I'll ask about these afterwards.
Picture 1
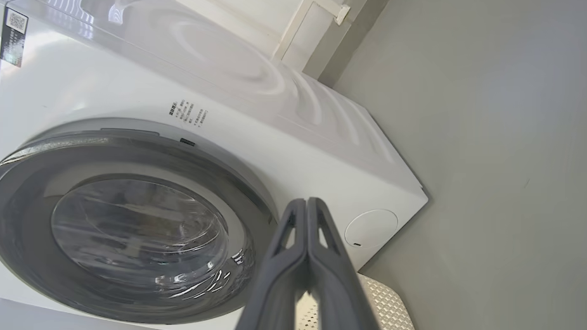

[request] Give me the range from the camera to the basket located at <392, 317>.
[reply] 488 mm
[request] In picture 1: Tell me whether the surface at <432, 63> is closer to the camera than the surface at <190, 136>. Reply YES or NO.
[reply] NO
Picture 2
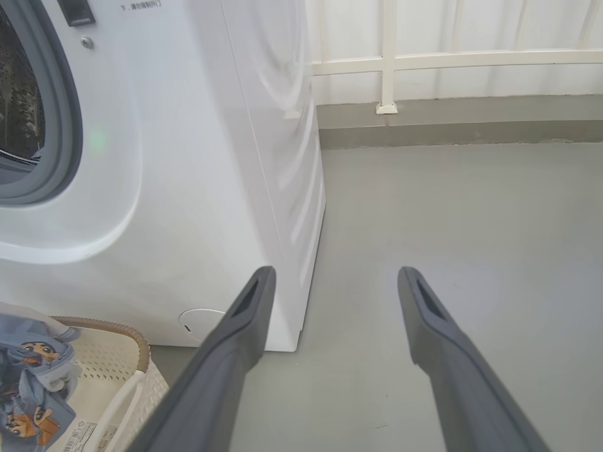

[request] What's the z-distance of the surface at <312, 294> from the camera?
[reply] 536 mm
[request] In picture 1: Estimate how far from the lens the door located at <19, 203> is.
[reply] 412 mm
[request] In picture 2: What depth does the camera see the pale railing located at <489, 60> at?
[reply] 783 mm
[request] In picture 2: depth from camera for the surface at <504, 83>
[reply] 900 mm
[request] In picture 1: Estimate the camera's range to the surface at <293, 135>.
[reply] 447 mm
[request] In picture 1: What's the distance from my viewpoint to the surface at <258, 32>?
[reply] 1063 mm
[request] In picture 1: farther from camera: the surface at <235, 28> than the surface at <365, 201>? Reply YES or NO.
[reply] YES
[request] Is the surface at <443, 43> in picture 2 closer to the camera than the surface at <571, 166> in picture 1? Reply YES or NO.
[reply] NO
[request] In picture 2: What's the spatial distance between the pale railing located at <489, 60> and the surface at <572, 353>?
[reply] 757 mm
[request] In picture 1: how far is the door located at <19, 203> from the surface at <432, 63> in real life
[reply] 792 mm
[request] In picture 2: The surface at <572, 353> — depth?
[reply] 382 mm
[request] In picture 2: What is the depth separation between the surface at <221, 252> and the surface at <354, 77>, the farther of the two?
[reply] 598 mm
